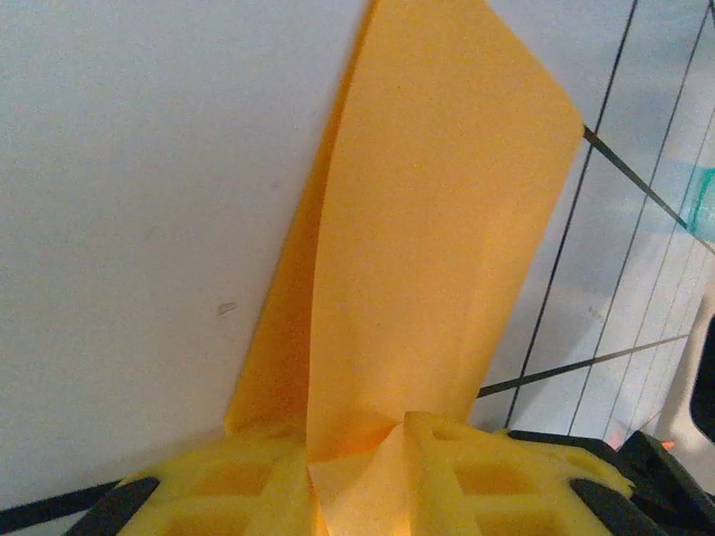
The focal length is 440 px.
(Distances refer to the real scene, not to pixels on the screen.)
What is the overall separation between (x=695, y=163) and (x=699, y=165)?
0.017 meters

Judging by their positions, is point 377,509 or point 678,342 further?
point 678,342

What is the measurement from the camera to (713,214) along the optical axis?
0.323 meters

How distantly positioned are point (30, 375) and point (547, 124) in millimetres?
145

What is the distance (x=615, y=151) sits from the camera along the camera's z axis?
0.189 meters

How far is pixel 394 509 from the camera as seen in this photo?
0.129m

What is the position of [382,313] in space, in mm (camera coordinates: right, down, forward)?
(6, 10, 104)

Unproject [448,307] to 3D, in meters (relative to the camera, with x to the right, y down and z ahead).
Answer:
(0.026, 0.010, 0.124)

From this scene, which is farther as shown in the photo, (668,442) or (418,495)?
(668,442)

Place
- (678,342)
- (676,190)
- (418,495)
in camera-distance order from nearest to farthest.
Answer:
(418,495) → (676,190) → (678,342)

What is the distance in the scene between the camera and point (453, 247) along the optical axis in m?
0.118

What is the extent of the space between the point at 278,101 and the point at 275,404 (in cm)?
5.8

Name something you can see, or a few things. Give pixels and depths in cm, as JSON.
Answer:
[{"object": "paper", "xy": [430, 213], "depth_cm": 10.8}]

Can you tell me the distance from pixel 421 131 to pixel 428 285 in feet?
0.127

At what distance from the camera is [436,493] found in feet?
0.202

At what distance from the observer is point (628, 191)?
0.216m

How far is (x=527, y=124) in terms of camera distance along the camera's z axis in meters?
0.130

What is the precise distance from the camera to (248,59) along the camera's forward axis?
0.221ft
